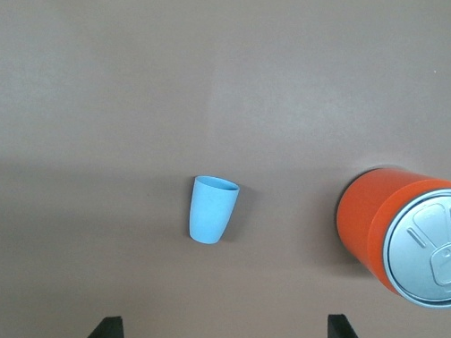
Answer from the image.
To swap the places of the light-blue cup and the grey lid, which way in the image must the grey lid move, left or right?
left
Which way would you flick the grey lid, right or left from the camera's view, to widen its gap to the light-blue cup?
right
